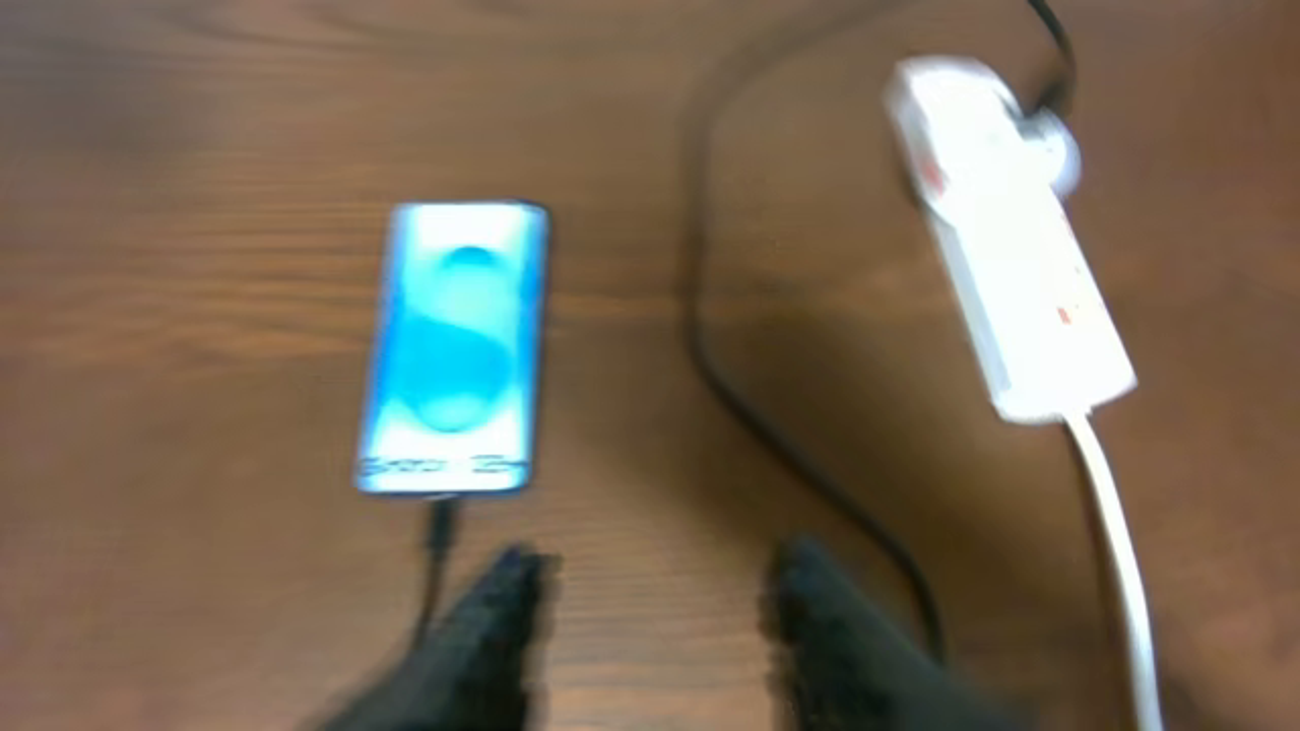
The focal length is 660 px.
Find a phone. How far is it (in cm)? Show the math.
Location: (449, 423)
Edge pixels: (375, 342), (539, 354)
Apparent span = sqrt((539 - 375)^2 + (354 - 342)^2) = 164 px
Physical span: about 8.3 cm
Distance from the camera = focal length * physical span / apparent span = 660 * 8.3 / 164 = 33.4 cm
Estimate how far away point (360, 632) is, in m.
0.28
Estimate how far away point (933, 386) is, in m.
0.33
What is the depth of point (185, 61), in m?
0.41
